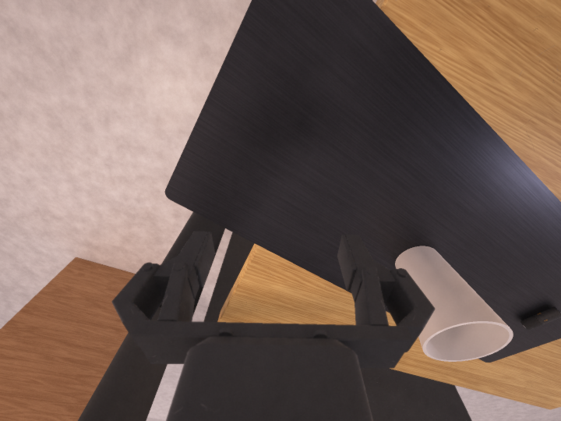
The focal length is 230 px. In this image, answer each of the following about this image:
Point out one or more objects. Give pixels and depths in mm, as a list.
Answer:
- cup [453,310]: 213 mm

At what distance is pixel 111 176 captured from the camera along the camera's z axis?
1083 mm

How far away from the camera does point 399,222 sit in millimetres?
273

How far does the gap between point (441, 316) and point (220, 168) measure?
25.8cm

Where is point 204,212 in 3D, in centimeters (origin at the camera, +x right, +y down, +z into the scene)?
(-9.0, 0.2, 27.5)

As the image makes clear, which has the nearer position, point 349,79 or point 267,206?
point 349,79

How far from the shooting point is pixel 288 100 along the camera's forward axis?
0.202 meters

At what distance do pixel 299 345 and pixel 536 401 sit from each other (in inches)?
35.35

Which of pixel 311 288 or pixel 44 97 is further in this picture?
pixel 44 97

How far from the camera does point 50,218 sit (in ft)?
4.077

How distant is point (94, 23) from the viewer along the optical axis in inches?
29.94

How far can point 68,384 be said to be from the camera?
0.995m

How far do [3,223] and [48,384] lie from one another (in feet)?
3.001

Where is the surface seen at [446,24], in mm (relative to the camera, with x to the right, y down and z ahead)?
(123, -137, 170)

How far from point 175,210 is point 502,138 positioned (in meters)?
1.223

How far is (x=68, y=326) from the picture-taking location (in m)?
1.142

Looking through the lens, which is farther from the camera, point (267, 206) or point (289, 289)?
point (289, 289)

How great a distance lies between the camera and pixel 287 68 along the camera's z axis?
0.189 m
